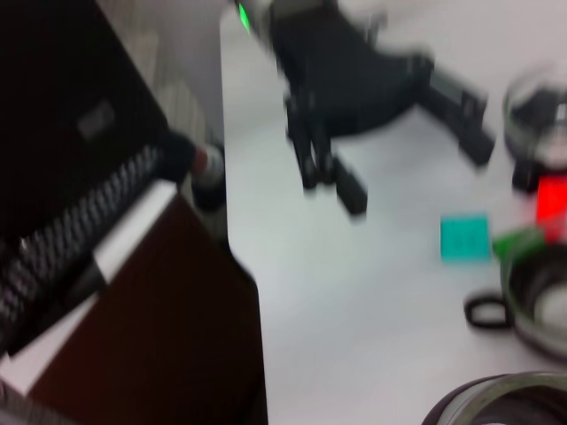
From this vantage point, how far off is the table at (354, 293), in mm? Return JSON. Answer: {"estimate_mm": 396}
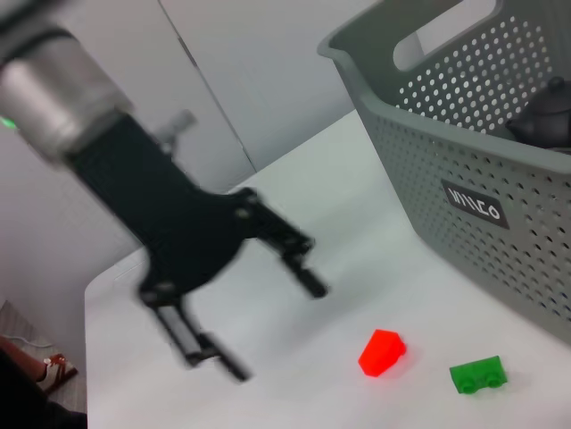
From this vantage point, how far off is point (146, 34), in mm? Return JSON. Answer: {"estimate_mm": 708}
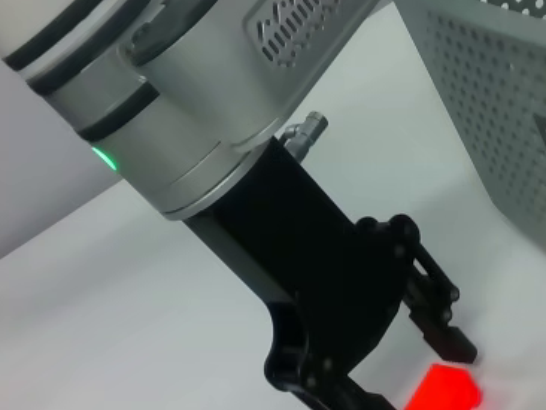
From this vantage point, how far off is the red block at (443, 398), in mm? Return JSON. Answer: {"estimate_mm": 390}
